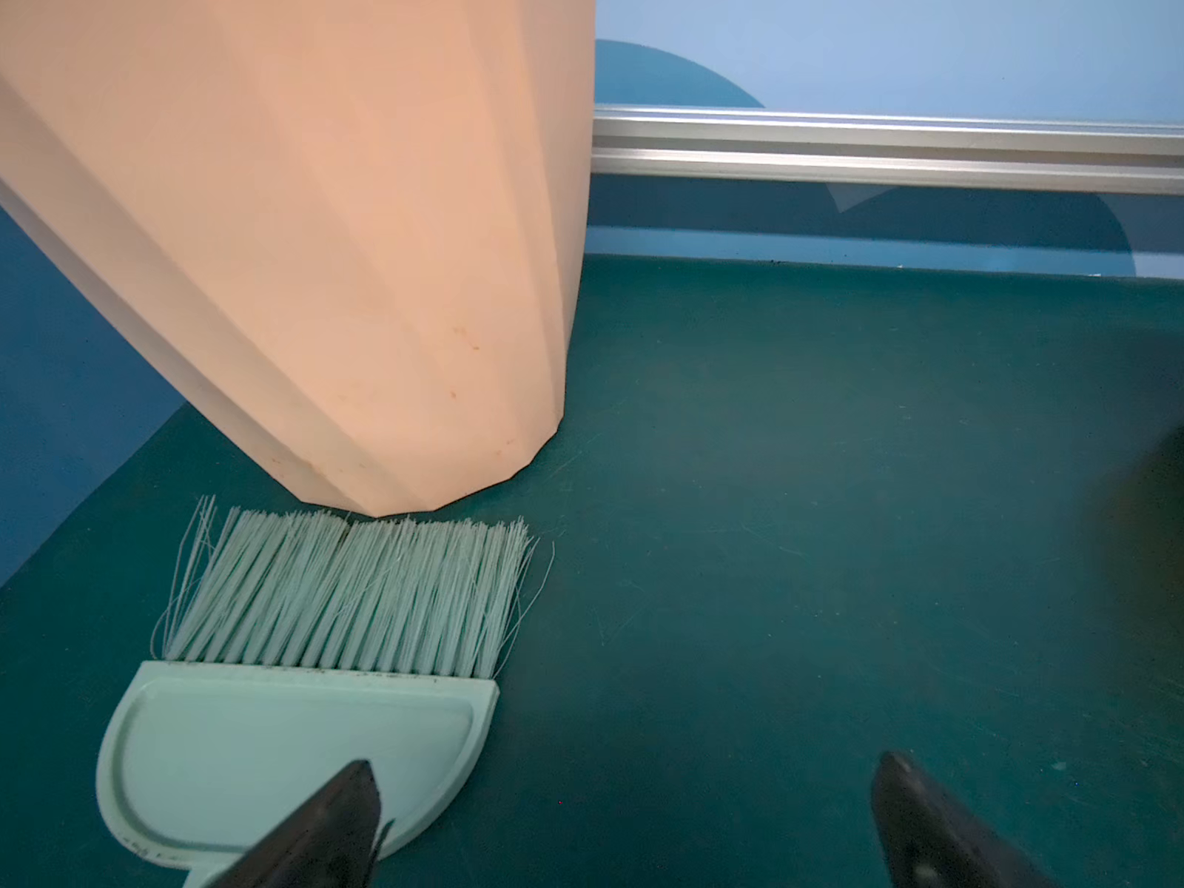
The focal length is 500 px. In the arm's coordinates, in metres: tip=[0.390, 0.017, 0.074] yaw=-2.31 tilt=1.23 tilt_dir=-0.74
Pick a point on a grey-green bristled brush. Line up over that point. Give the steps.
Grey-green bristled brush: pixel (294, 729)
Going straight down, the gripper lands at: (623, 825)
Gap right in the picture ≈ -0.099 m
Gap up in the picture ≈ 0.021 m
Picture right, in the arm's axes = (cos(yaw), sin(yaw)) = (cos(-2.31), sin(-2.31)) = (-0.674, -0.739)
Picture up, in the arm's axes = (-sin(yaw), cos(yaw)) = (0.739, -0.674)
Move = gap right × picture right + gap up × picture up = -0.099 × (-0.674, -0.739) + 0.021 × (0.739, -0.674) = (0.082, 0.059) m
New position = tip + move = (0.390, 0.017) + (0.082, 0.059) = (0.472, 0.076) m
Length of the move = √(0.082² + 0.059²) = 0.101 m
Lined up before the move (within 0.02 m)? 0.101 ≥ 0.02, so no
